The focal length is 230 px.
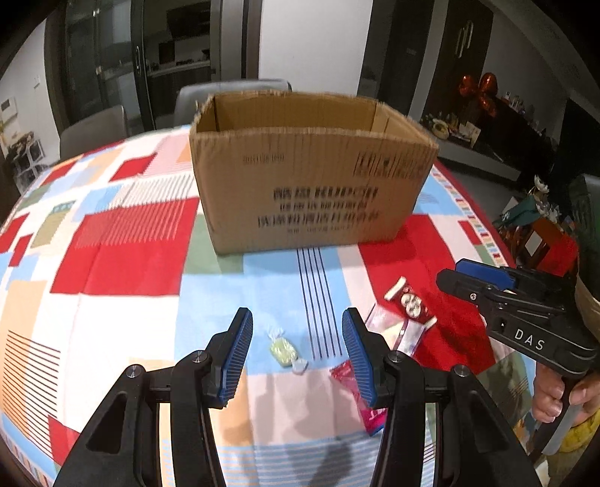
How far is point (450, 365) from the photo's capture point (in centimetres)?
19.5

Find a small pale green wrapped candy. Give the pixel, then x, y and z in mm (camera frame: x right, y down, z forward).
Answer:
[281,352], at (-14, 88, 195)

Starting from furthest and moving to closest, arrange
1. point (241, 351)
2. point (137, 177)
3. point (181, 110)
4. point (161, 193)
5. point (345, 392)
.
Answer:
1. point (181, 110)
2. point (137, 177)
3. point (161, 193)
4. point (345, 392)
5. point (241, 351)

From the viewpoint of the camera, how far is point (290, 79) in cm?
104.5

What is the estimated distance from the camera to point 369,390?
63mm

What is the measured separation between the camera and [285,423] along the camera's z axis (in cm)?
16.1

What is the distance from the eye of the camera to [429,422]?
0.158 metres

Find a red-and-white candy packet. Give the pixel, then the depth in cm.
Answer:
(410, 304), 22.4 cm

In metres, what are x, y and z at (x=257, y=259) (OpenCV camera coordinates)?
(-0.046, 0.005, 0.267)

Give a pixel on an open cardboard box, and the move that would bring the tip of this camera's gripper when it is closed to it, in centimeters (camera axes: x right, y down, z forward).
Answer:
(311,187), offset (1.3, -9.5, 7.1)

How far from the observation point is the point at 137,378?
0.185 ft

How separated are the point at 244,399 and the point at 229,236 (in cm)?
16.3

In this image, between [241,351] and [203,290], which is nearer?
[241,351]

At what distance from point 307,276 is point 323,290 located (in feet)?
0.080

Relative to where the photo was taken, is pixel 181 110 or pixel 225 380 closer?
pixel 225 380

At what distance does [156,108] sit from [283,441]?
3805 mm

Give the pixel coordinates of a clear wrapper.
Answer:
(394,329)

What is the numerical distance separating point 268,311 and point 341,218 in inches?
4.88

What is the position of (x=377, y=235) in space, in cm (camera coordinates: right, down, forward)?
(10.1, -2.4, 28.0)

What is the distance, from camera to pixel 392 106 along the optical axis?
248.0 centimetres

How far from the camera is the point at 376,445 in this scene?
14.8cm

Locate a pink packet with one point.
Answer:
[360, 404]
